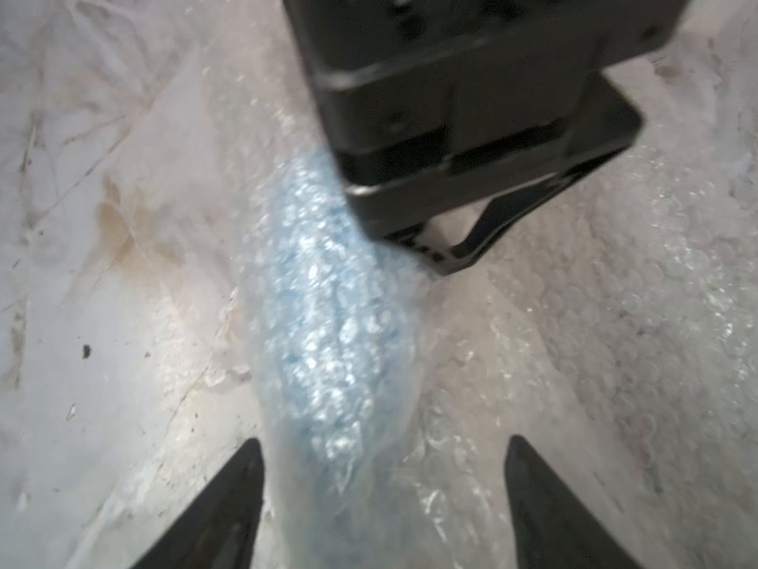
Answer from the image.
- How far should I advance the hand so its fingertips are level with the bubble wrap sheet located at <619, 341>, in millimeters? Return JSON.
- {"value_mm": 72}
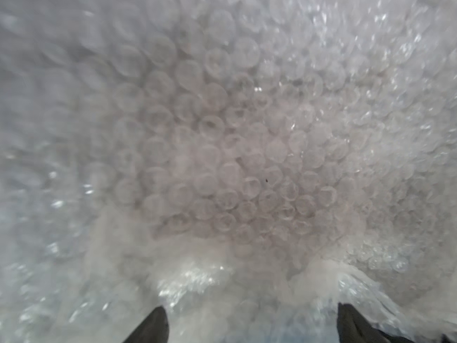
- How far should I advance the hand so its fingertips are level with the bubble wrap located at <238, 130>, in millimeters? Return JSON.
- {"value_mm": 27}
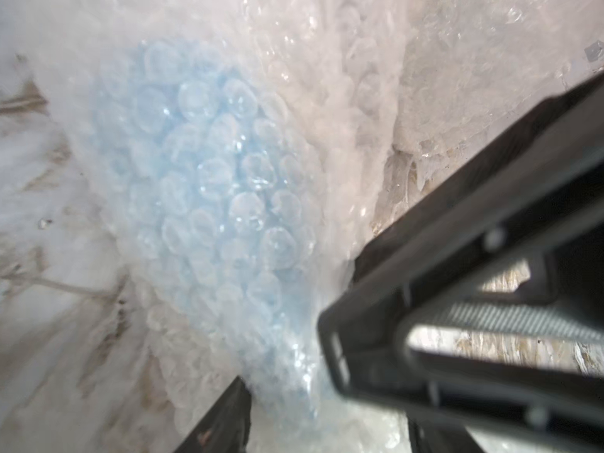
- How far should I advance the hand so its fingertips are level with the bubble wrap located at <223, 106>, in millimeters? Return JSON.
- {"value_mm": 8}
